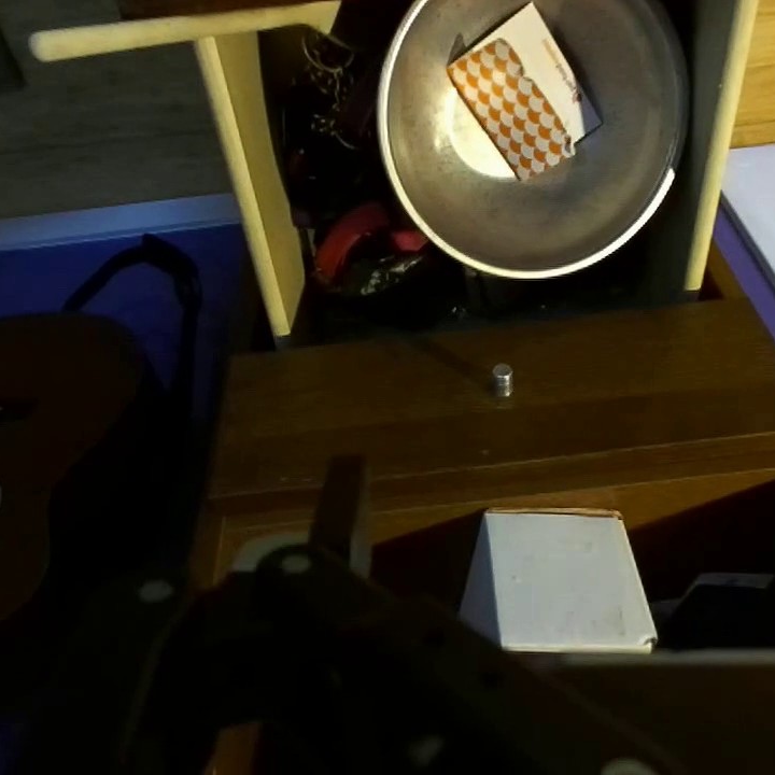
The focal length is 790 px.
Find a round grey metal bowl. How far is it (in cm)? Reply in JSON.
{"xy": [621, 160], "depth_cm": 53.0}
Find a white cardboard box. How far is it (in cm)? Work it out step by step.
Position in the image: (569, 581)
Opposite edges: (466, 581), (640, 581)
Apparent span = 640 - 466 = 174 px
Physical span ≈ 9.8 cm
Distance = focal length · physical span / apparent span = 790 · 9.8 / 174 = 44.5 cm
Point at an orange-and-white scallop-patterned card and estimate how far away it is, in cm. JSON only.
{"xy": [509, 113], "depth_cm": 53.0}
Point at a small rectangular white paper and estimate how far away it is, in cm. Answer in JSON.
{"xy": [554, 65], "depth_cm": 52.5}
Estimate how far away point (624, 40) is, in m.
0.50
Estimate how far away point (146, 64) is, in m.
1.33
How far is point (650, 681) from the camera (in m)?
0.09
